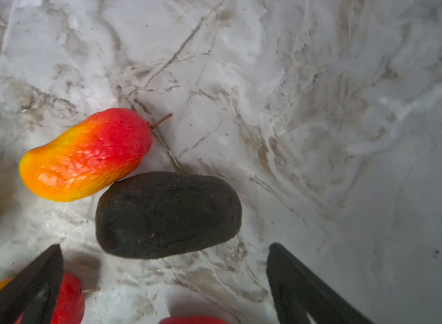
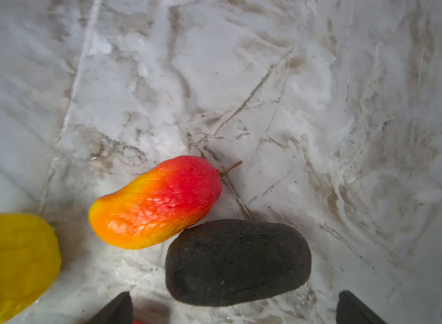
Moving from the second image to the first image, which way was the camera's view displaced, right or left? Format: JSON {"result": "right"}
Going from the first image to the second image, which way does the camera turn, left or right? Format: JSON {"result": "left"}
